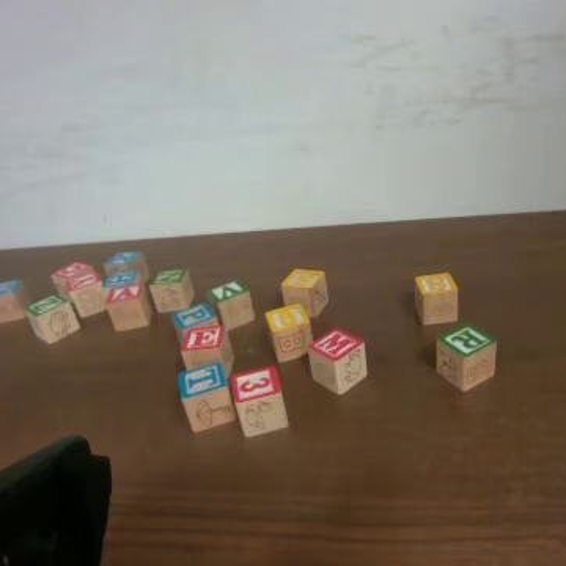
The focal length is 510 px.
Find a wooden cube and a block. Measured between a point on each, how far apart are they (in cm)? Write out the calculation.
Wooden cube: at (467, 346), depth ≈ 34.6 cm
Block: at (258, 395), depth ≈ 32.8 cm
Gap in the image plane ≈ 14.2 cm
Depth gap = 34.6 - 32.8 = 1.8 cm
Total distance = √(gap in the image plane² + depth gap²) = √(14.2² + 1.8²) = 14.3 cm
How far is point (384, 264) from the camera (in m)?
0.531
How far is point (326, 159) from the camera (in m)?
0.592
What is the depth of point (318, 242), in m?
0.595
